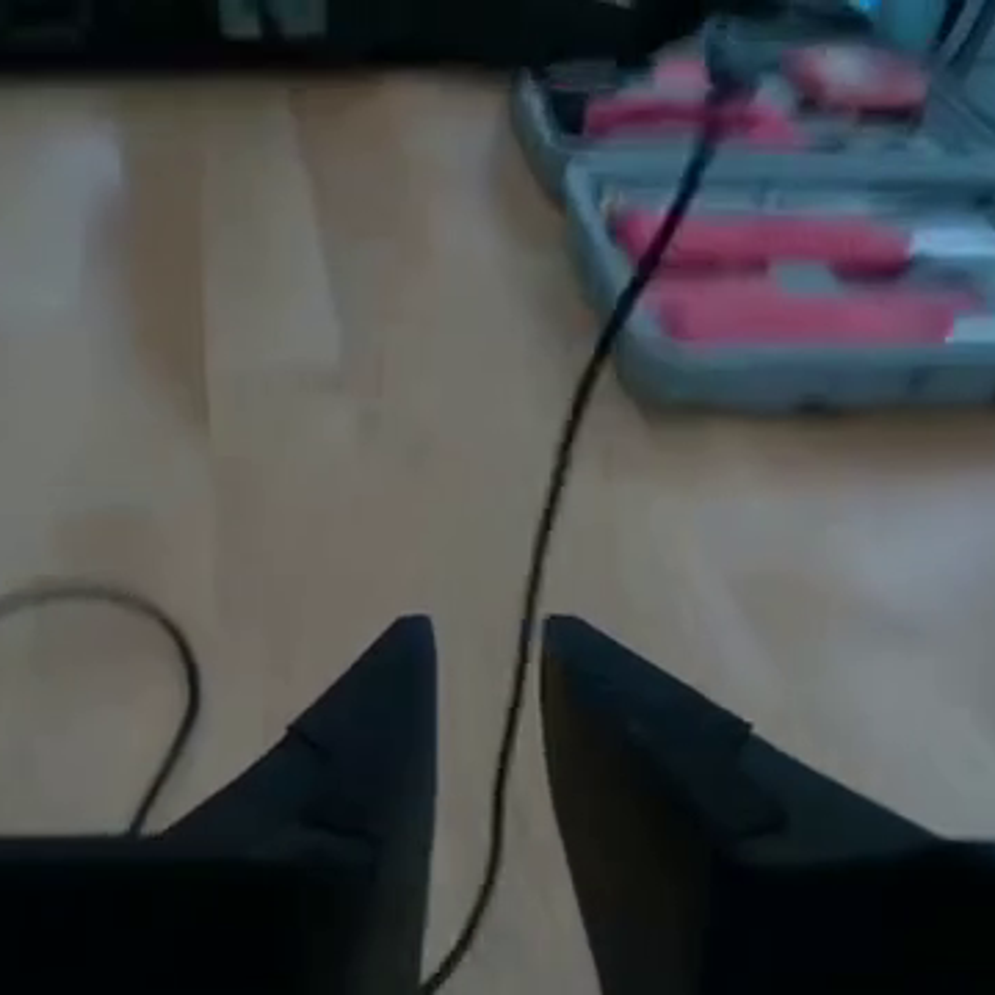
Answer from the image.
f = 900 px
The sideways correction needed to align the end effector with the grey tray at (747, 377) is 9.1 centimeters to the right.
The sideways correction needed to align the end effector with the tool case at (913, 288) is 16.3 centimeters to the right.
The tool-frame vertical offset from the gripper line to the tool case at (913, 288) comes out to 1.6 centimeters up.
